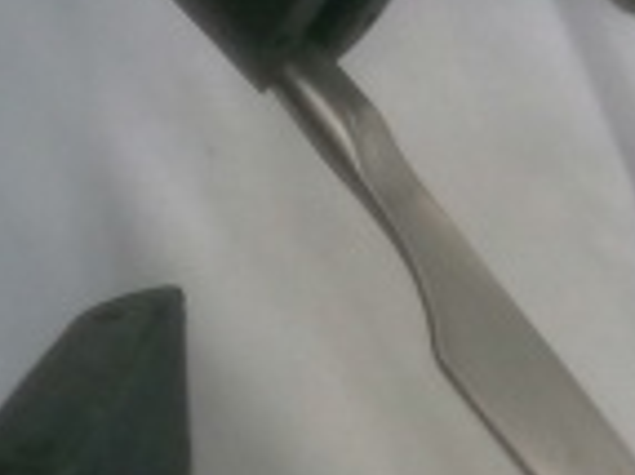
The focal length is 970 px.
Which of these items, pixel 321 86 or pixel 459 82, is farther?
pixel 459 82

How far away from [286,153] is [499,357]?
0.268 feet

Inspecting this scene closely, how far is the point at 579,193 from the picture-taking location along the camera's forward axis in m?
0.24

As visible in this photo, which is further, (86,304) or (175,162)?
(175,162)

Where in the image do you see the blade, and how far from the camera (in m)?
(579, 441), 0.129 m

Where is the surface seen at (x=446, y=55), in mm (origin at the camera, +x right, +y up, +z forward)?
(32, 45, 240)

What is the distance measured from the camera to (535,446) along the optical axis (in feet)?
0.41

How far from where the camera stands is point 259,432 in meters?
0.17

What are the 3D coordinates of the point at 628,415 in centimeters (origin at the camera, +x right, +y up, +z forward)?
(7.1, -4.1, 21.6)

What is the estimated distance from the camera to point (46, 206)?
16.8 centimetres

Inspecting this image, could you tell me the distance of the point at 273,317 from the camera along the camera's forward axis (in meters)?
0.18

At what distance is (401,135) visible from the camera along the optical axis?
0.22 m

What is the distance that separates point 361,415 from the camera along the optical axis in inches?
7.10

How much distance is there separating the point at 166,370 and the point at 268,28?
0.05 m

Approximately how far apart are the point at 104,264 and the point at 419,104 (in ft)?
0.30

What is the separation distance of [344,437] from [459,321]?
52mm

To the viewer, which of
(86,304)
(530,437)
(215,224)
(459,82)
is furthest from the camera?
(459,82)

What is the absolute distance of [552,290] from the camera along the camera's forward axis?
22.2 centimetres
